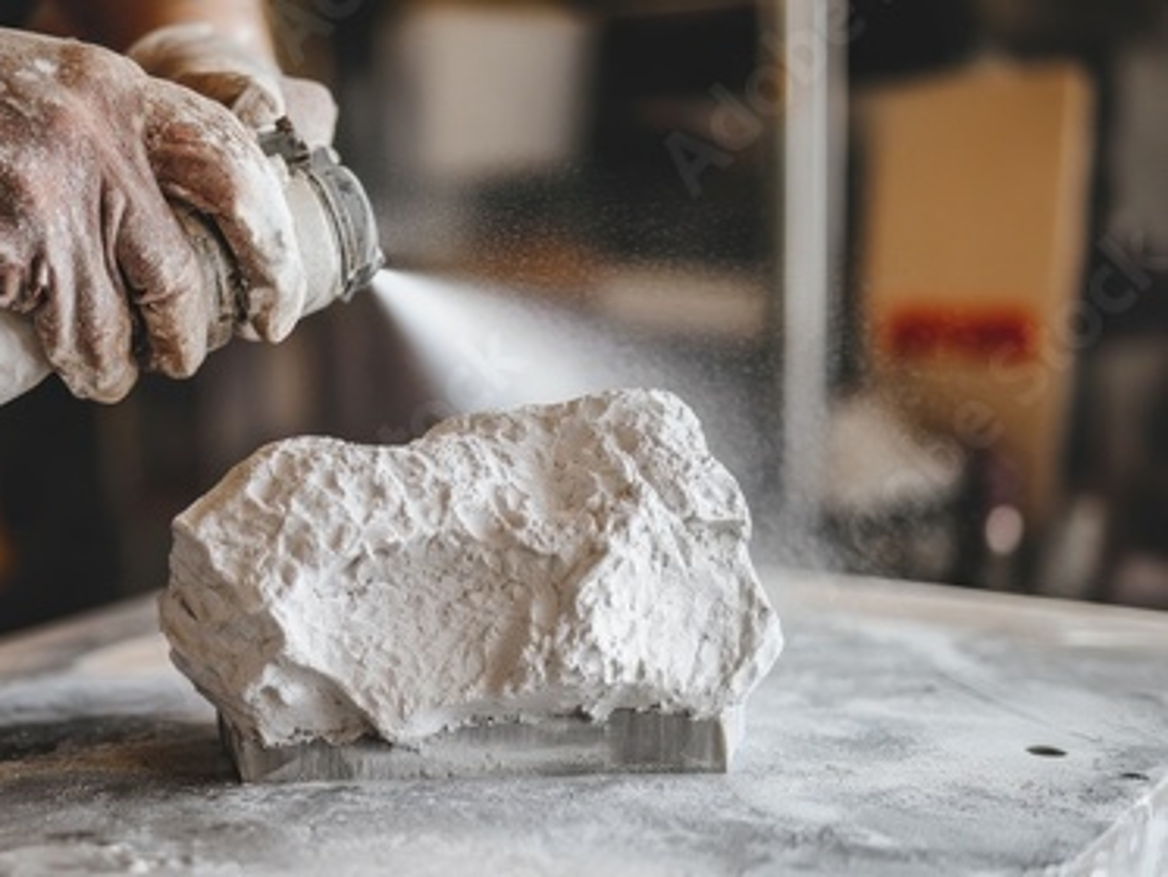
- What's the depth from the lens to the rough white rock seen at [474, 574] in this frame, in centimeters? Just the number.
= 96.7
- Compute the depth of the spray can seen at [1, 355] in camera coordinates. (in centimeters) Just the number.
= 94.5
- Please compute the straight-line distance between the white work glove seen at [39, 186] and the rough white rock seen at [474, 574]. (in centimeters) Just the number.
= 20.8
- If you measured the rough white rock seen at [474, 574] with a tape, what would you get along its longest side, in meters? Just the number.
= 0.211
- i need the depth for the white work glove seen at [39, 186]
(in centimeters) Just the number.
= 92.0
